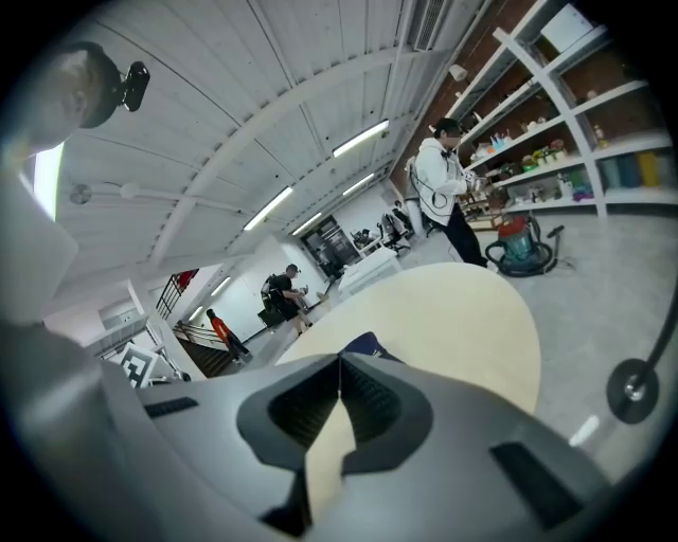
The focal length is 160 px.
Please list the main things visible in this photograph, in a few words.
People, shelves, round-edged table, ceiling lights, staircase, gripper
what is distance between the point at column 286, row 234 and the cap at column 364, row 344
roughly 5.45 m
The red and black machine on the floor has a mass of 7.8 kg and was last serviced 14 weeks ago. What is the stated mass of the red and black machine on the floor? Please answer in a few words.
7.8 kg
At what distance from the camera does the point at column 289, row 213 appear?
roughly 4.48 m
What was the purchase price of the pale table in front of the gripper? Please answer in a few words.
Cannot be determined from the photo
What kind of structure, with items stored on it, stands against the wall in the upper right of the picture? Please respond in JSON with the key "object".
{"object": "shelving unit"}
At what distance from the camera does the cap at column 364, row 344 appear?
roughly 0.34 m
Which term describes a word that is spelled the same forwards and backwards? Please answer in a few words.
A palindrome
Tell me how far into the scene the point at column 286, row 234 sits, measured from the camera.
roughly 5.21 m
